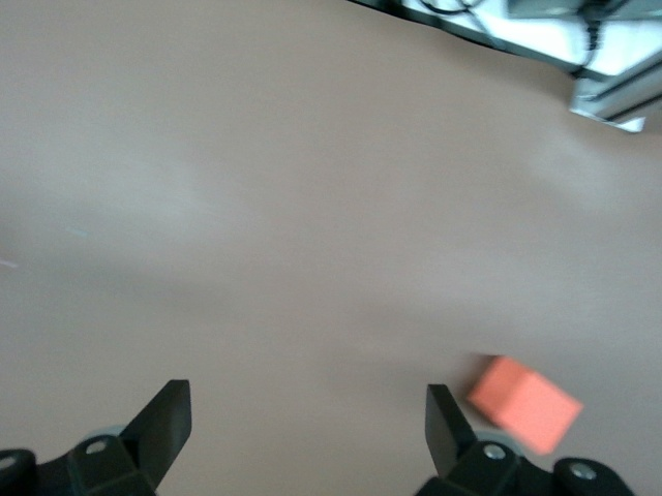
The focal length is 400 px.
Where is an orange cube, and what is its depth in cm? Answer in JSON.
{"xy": [523, 404], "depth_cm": 38.8}
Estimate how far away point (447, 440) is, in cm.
12.1
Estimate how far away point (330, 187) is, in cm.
44.1
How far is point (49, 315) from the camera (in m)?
0.42
